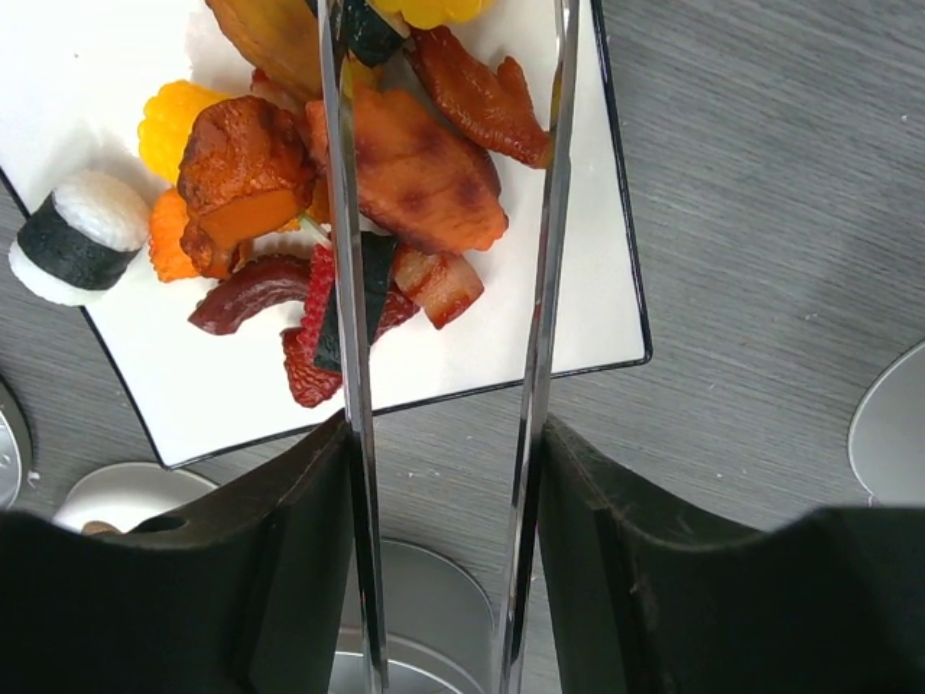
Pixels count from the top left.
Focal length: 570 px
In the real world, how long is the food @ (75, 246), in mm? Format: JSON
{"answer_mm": 48}

